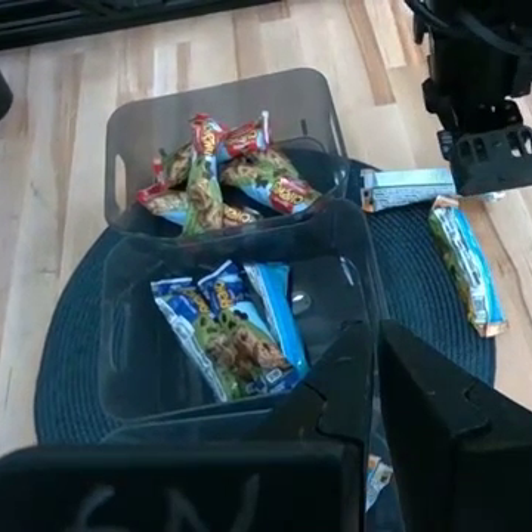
breadth of the light blue granola bar = 0.030 metres
the light blue granola bar length estimate = 0.127 metres
